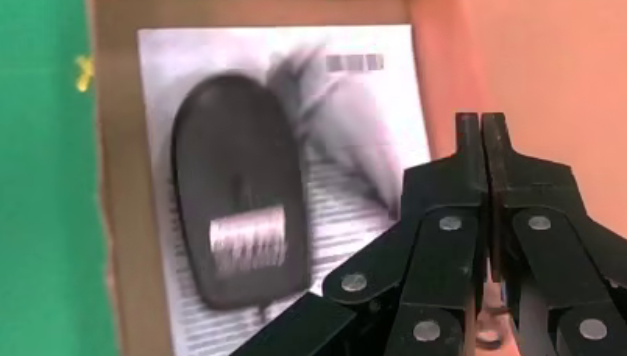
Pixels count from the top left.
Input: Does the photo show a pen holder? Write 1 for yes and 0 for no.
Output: 0
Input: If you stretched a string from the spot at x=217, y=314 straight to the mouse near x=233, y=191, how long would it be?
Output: about 6 centimetres
